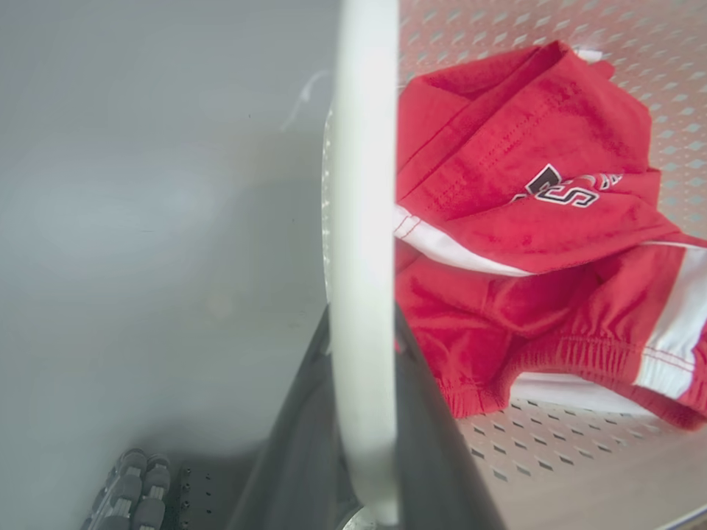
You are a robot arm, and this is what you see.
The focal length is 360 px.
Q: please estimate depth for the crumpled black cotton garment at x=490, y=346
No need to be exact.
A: There isn't a crumpled black cotton garment in this view.
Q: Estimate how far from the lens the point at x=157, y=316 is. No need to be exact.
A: 38 cm
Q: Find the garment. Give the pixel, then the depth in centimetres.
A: x=523, y=221, 18 cm
